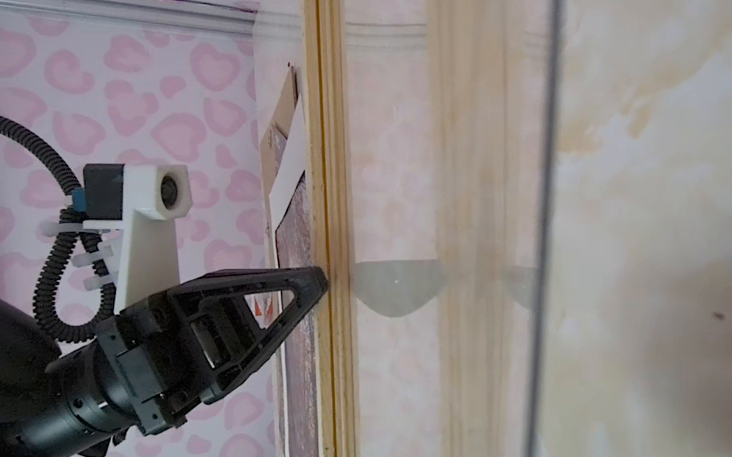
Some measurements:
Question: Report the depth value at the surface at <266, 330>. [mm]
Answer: 316 mm.

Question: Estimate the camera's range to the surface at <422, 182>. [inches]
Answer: 8.1 in.

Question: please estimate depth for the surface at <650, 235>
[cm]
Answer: 9.2 cm.

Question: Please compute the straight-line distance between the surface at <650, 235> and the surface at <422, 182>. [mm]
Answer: 120 mm.

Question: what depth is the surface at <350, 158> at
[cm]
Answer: 30.7 cm.

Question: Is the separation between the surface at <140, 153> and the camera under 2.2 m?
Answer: Yes.

